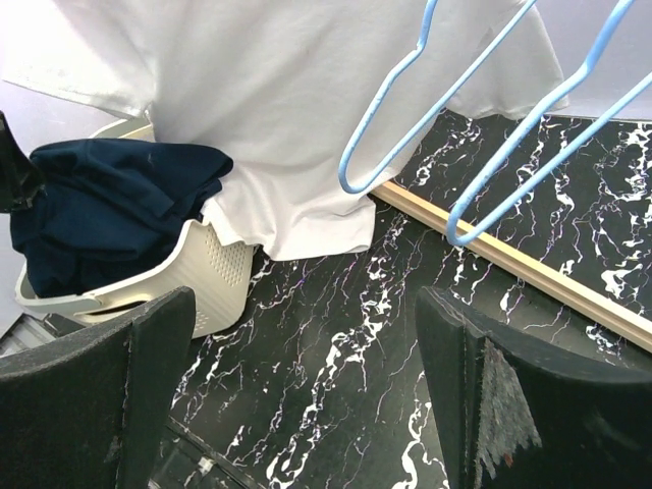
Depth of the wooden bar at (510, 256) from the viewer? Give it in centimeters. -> 50.9 centimeters
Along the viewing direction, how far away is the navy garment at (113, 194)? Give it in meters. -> 0.488 meters
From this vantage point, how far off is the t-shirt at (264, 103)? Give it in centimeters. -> 49.8 centimeters
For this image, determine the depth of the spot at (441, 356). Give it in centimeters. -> 12.0 centimeters
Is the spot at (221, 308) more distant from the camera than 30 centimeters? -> yes
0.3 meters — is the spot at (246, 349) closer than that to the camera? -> no
